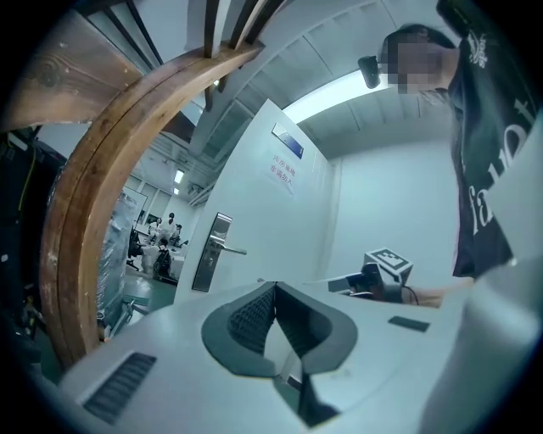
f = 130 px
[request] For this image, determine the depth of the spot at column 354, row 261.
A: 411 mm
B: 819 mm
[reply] B
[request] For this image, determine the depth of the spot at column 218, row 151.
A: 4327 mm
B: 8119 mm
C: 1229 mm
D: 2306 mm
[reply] D
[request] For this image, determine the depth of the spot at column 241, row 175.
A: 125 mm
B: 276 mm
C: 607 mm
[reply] C
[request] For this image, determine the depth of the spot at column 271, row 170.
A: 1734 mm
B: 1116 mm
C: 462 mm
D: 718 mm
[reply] D
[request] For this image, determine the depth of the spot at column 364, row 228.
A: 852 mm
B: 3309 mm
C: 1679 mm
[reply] A
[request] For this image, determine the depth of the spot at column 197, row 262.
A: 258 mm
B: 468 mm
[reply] B
